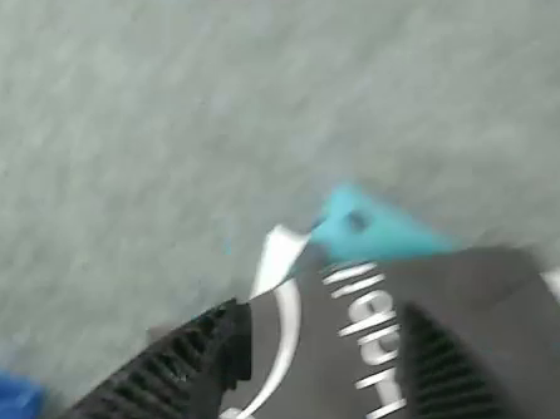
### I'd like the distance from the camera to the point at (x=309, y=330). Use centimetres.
21.5 centimetres

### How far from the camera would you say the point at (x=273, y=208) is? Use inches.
11.1 inches

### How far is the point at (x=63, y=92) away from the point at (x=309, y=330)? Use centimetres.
17.2 centimetres

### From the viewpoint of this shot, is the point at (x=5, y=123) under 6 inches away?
no

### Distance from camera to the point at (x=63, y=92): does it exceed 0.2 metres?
yes

